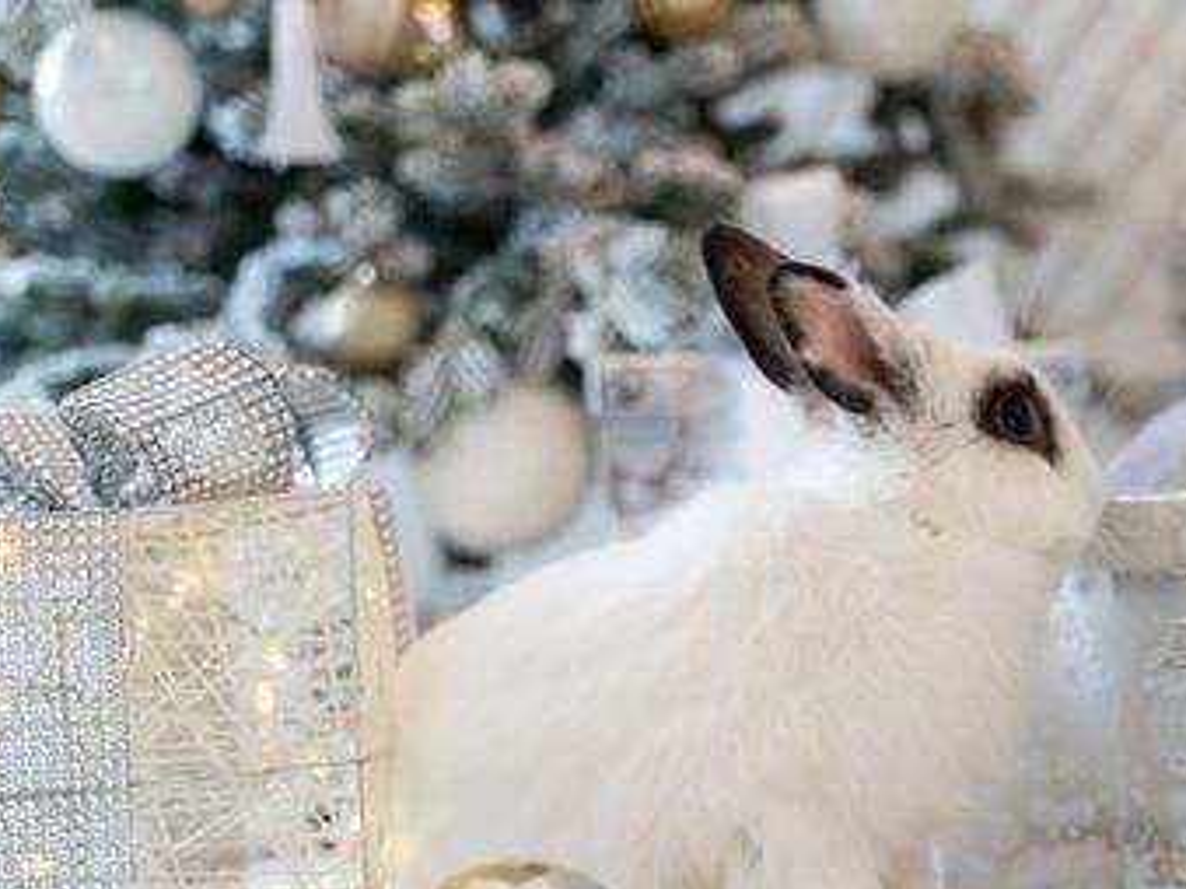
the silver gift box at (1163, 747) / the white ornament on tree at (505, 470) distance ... 1.6 ft
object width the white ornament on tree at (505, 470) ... 0.3 ft
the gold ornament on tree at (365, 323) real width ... 0.2 ft
